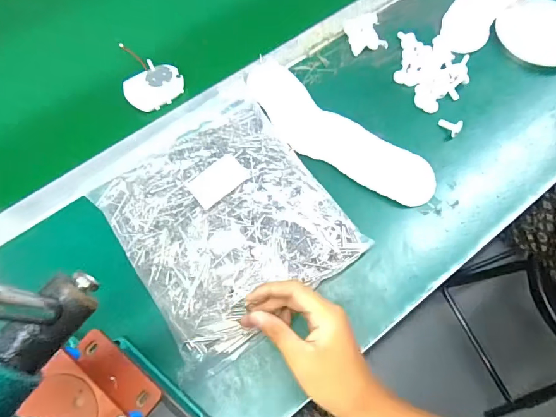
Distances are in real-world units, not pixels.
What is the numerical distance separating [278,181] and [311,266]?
0.328ft

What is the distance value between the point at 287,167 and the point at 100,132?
56.7 cm

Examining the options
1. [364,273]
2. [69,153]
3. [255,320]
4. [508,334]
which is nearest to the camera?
[255,320]

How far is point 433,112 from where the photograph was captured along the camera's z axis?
0.510m

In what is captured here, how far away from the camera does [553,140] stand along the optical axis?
49.0 cm

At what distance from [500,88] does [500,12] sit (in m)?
0.132

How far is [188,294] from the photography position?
0.408 m

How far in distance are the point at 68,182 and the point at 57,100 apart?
0.382 metres

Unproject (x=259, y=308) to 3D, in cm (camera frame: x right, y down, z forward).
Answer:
(-1.7, 9.2, 35.4)

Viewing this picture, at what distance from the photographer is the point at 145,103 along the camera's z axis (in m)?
0.522

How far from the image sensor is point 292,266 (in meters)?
0.410

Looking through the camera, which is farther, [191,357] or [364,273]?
[364,273]

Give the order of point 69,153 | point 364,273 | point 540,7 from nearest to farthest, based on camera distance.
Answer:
point 364,273 → point 540,7 → point 69,153

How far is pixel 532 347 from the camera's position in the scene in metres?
1.006

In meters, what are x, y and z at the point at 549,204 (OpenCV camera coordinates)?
(0.495, -0.007, 0.699)

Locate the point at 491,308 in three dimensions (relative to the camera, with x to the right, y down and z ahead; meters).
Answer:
(0.613, 0.287, 1.100)

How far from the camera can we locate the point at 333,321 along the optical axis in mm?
331

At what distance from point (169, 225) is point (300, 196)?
0.147 meters

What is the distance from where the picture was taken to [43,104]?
0.775 metres

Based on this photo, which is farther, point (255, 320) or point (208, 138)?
point (208, 138)

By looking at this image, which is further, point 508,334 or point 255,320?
point 508,334

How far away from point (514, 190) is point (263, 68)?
1.182 ft

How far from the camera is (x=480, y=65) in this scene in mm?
532
